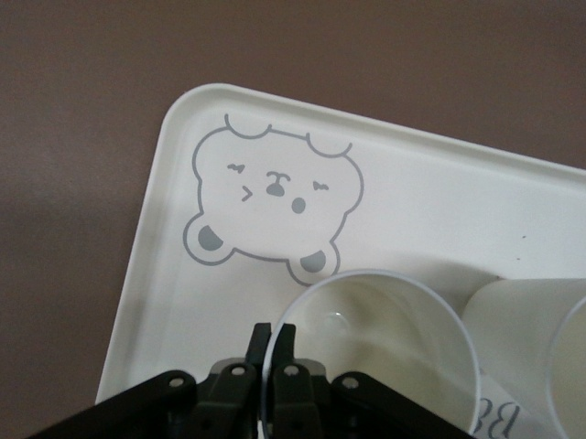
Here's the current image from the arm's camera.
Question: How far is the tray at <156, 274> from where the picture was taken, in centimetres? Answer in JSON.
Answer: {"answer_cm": 20.5}

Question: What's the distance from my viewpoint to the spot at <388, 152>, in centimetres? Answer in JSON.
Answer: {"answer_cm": 21.6}

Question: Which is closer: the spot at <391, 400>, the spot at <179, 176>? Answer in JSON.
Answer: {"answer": "spot at <391, 400>"}

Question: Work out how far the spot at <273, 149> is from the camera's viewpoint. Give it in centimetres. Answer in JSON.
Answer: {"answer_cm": 21.2}

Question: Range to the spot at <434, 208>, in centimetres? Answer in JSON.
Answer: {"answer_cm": 21.6}

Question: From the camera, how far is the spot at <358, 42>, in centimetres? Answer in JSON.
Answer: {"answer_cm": 22.2}

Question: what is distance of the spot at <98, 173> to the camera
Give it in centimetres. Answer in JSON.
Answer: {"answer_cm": 21.0}

